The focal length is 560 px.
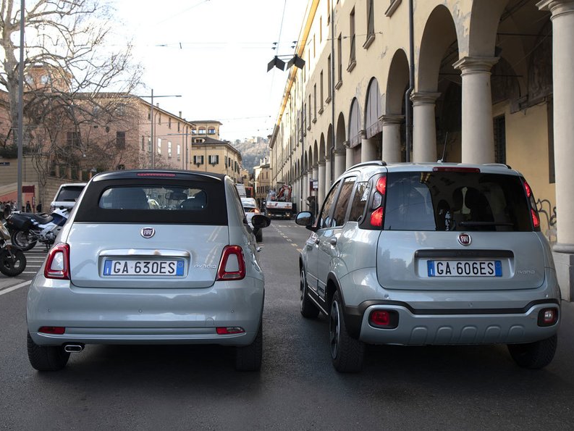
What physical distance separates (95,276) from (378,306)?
200 cm

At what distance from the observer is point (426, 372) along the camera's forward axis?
446cm

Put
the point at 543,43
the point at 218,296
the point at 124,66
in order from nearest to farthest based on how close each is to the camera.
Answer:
the point at 218,296, the point at 543,43, the point at 124,66

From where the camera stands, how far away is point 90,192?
14.2 feet

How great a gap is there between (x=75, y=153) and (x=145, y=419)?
43002 mm

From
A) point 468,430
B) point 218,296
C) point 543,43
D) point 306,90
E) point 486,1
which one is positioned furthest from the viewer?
point 306,90

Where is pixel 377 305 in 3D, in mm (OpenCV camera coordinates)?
(635, 630, 3934)

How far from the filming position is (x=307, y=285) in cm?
652

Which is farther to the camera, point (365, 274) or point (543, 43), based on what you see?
point (543, 43)

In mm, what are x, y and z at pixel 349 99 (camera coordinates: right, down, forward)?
(2904, -5343, 25819)

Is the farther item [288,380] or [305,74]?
[305,74]

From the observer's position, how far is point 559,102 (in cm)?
796

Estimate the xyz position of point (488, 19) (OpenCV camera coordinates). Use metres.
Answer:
(4.00, -3.87, 11.11)

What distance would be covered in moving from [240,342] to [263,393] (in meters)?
0.39

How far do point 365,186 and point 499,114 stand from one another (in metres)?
14.2

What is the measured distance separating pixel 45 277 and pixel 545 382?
147 inches

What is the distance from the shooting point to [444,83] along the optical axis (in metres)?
21.5

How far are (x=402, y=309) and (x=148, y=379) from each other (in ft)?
6.45

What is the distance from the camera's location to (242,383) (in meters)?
4.12

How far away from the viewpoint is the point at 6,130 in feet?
178

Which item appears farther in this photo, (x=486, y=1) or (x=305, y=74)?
(x=305, y=74)

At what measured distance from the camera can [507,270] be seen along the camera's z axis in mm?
4047

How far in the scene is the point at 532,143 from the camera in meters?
14.9
